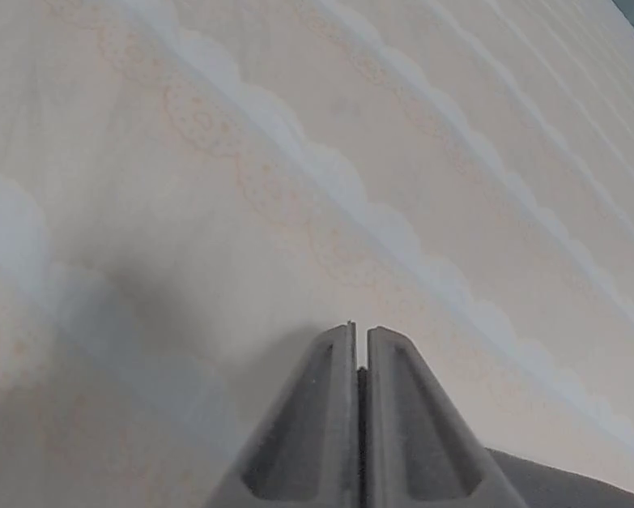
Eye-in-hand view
what depth is point (x=155, y=181) at
[mm] Answer in JSON.
Answer: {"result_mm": 110}
what depth is point (x=148, y=189) at
[mm] Answer in JSON.
Answer: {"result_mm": 108}
what depth is point (x=625, y=10) at
[mm] Answer in JSON.
Answer: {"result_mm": 926}
what depth is point (x=470, y=327) at
[mm] Answer in JSON.
Answer: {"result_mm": 154}
what depth is point (x=378, y=46) at
[mm] Answer in JSON.
Answer: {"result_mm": 173}
